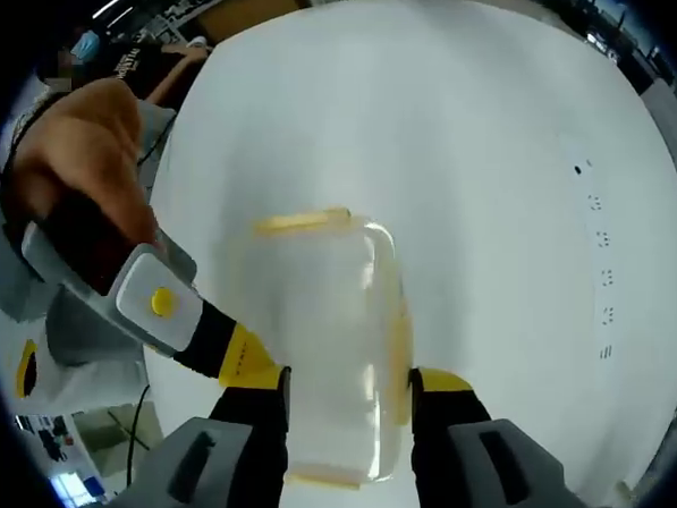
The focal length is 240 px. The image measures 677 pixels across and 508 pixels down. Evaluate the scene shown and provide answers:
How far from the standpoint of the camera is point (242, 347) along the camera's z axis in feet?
0.299

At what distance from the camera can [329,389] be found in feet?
0.620

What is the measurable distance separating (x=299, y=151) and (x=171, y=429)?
1.366ft

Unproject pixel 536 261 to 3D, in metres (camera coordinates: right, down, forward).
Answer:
(0.177, 0.005, 0.161)

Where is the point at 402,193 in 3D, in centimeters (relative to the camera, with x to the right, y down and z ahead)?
(5.5, -5.3, 19.9)

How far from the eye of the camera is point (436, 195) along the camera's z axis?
191mm

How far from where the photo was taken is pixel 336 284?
0.667 ft

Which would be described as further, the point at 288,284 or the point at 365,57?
the point at 365,57

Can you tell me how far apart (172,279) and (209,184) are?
23.6cm

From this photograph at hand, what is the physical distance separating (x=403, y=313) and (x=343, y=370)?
0.236 feet

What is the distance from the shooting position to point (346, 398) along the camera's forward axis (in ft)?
0.601

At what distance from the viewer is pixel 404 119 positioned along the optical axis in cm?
21.1

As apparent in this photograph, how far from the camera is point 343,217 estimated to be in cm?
20.7

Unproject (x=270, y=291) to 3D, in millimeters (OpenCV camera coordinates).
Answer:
(-62, 34, 211)

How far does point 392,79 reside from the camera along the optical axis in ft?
0.735

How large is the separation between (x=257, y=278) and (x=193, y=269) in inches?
5.05

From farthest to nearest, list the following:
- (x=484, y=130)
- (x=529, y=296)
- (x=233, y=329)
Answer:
(x=484, y=130), (x=529, y=296), (x=233, y=329)

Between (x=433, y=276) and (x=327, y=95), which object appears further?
(x=327, y=95)

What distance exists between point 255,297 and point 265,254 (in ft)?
0.137

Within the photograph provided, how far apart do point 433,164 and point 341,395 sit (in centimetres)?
22.2

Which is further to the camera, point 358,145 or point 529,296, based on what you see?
point 358,145

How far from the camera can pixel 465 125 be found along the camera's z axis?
0.642 ft

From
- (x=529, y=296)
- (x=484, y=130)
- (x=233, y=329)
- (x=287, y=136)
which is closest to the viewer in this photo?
(x=233, y=329)
